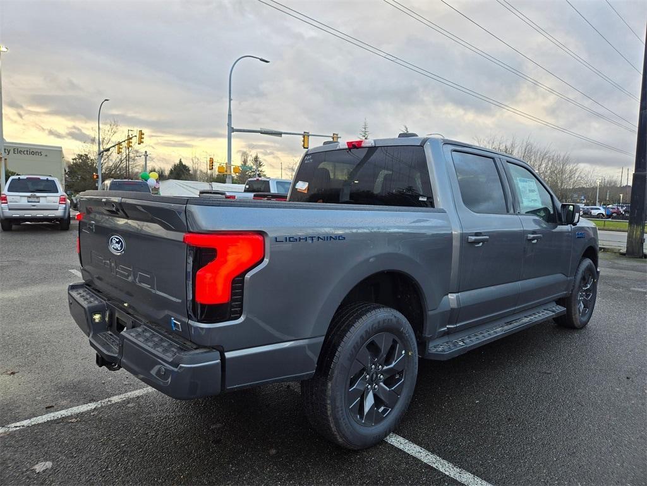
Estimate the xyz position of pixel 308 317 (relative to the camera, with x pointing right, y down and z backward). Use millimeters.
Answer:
(-77, 383, -2266)

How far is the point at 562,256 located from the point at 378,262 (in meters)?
2.90

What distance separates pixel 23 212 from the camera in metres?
13.5

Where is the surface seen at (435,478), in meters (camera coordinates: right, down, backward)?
(0.60, 1.26, -2.36)

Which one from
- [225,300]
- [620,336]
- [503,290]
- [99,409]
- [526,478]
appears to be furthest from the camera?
[620,336]

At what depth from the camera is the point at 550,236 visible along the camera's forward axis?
426cm

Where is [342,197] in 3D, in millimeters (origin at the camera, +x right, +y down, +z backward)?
(165, -386, -3748)

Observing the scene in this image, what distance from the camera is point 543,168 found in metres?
40.1

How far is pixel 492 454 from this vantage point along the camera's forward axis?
2.57 metres

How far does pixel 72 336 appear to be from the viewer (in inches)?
177

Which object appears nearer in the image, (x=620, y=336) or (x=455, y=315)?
(x=455, y=315)

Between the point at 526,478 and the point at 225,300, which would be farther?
the point at 526,478

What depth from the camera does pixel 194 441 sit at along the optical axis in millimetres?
2645

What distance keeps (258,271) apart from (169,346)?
0.58m

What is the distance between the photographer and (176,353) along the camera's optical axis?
2.03 meters

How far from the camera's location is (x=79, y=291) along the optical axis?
9.96 feet

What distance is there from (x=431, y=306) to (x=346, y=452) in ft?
3.53

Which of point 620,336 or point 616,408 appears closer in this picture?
point 616,408

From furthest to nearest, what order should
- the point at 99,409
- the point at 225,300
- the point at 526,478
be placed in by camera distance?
the point at 99,409 > the point at 526,478 > the point at 225,300

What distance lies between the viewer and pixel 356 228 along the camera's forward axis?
2.48 metres

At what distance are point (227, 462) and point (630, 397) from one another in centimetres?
307

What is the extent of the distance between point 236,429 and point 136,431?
0.62 m

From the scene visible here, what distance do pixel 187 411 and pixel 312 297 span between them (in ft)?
4.81
